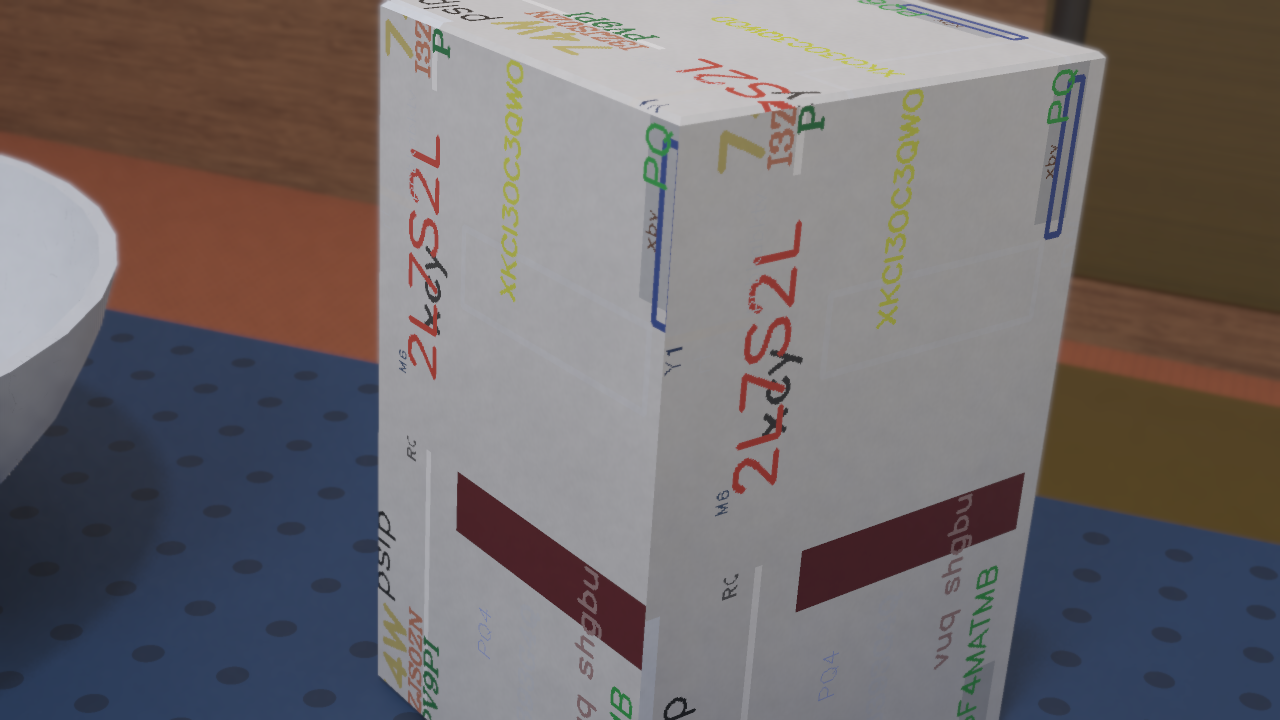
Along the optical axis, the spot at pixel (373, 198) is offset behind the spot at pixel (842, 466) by 300.5 centimetres.
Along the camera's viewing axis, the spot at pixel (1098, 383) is 152.1 centimetres out.
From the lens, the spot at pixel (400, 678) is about 29.1 centimetres away.
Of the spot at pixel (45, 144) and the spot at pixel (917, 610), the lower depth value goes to the spot at pixel (917, 610).
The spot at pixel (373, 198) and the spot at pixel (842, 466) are 306.1 centimetres apart.
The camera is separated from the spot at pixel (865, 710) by 27.0 centimetres.
